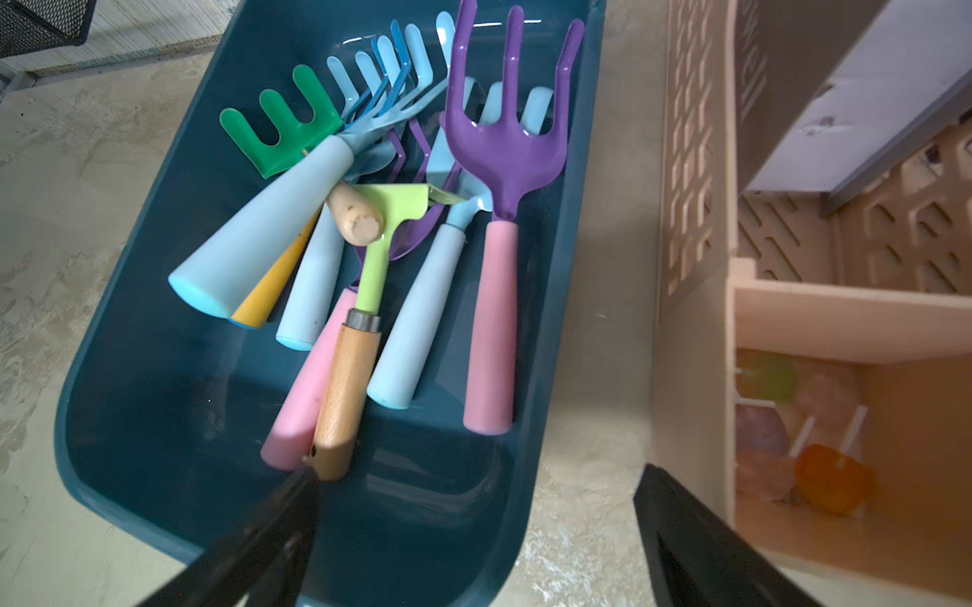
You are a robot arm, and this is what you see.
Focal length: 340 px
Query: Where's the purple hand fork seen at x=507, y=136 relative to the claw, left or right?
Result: right
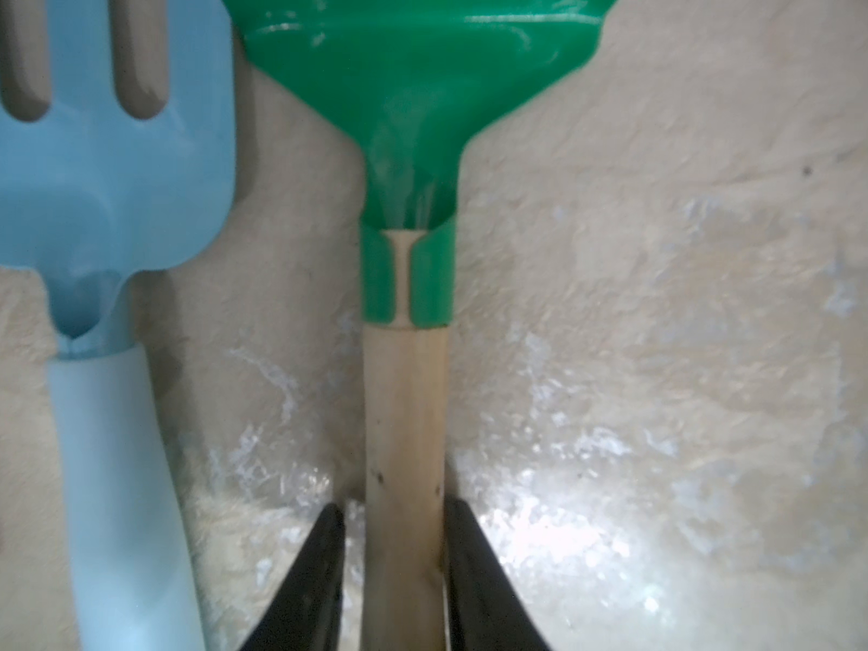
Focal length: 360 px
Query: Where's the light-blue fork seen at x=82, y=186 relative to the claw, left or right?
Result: left
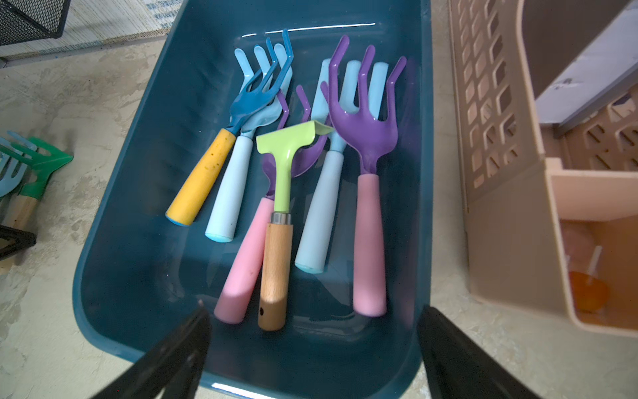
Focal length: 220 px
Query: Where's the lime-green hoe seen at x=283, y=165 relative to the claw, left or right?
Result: left
